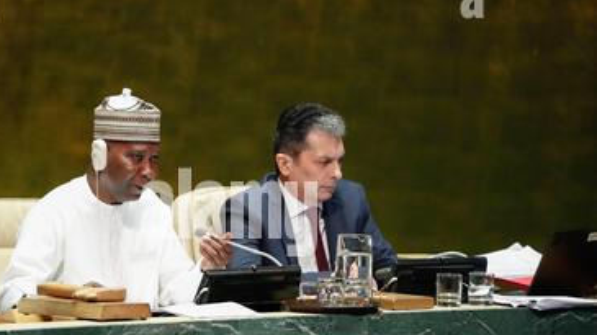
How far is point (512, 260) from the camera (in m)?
9.453
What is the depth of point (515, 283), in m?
9.133
